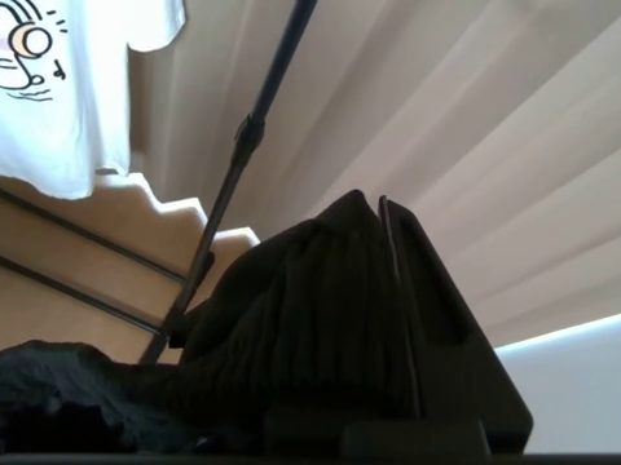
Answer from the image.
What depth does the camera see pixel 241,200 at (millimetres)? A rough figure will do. Around 1221 mm.
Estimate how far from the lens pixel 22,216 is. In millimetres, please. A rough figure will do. About 1195 mm from the camera.
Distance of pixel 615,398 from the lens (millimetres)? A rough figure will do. Approximately 928 mm.
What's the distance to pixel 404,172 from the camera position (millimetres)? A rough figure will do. Somewhere near 919 mm.
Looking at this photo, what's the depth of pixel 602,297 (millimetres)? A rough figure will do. Roughly 997 mm from the viewpoint.
